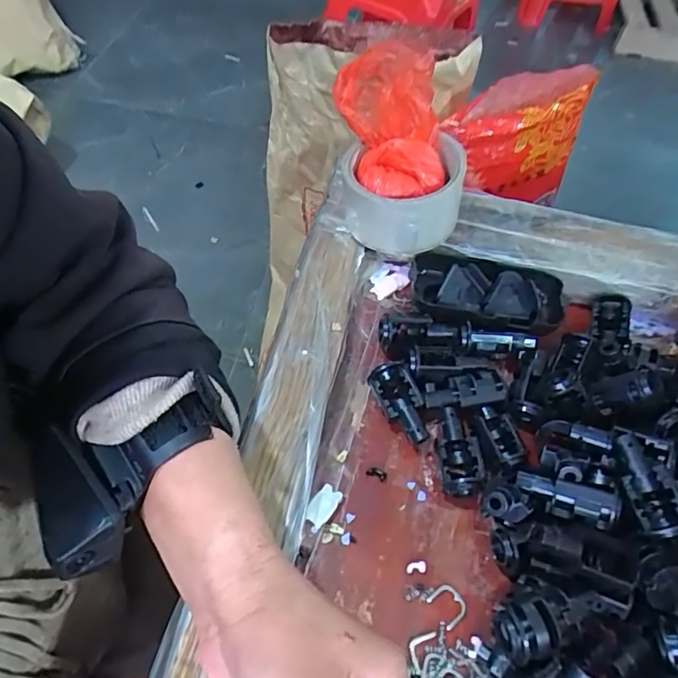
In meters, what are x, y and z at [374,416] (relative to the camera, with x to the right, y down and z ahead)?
(0.023, 0.050, 0.334)

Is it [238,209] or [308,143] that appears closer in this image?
[308,143]

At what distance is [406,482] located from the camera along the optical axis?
1.024 ft

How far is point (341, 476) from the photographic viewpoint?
1.010 ft

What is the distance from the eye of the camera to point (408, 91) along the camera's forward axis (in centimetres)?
34.3

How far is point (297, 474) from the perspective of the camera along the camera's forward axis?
29.3 centimetres

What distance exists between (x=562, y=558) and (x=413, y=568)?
0.255 feet

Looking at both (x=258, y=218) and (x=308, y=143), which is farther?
(x=258, y=218)

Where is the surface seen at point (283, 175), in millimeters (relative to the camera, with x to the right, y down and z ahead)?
(-94, -278, 875)

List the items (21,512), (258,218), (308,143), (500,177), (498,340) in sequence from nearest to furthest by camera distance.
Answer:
(21,512), (498,340), (500,177), (308,143), (258,218)

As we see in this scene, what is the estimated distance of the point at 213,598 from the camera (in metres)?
0.199

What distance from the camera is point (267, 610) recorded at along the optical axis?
18.9 cm

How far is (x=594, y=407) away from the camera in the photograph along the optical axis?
328mm

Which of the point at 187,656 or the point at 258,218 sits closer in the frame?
the point at 187,656

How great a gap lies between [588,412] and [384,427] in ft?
0.431

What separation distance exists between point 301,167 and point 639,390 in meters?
0.667

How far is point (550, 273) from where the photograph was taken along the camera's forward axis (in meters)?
0.382

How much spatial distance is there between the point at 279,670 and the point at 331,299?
23.3cm

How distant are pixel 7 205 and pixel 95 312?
59mm

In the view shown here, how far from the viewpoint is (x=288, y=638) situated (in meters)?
0.184

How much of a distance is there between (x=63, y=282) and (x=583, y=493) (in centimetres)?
28.6

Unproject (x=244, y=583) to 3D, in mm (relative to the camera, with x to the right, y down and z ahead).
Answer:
(-36, 94, 197)

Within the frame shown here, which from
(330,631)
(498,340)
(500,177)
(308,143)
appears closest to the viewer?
(330,631)
